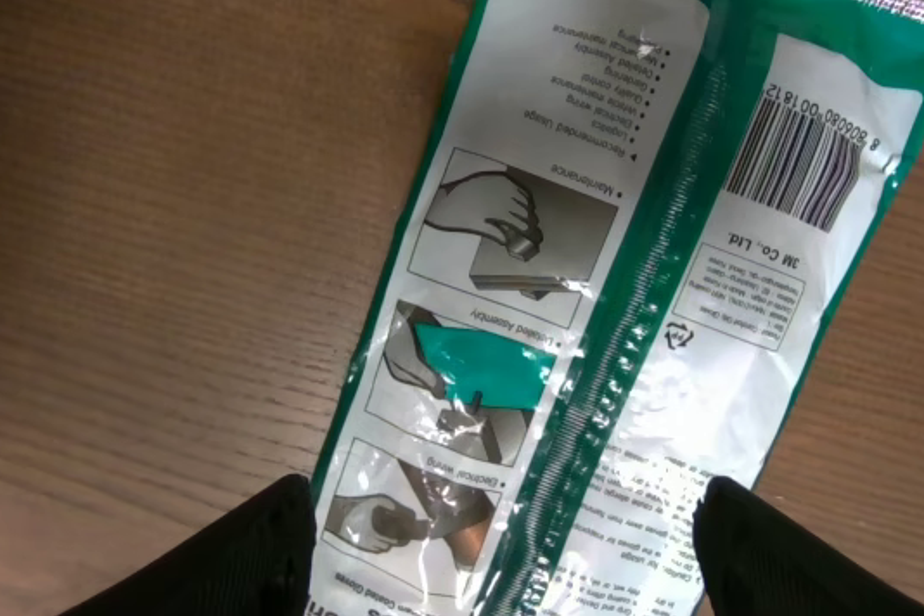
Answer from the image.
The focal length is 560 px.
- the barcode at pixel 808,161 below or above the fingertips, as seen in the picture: above
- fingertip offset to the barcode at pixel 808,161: 8.6 cm to the right, 4.1 cm up, 8.8 cm forward
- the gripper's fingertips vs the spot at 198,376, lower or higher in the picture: lower
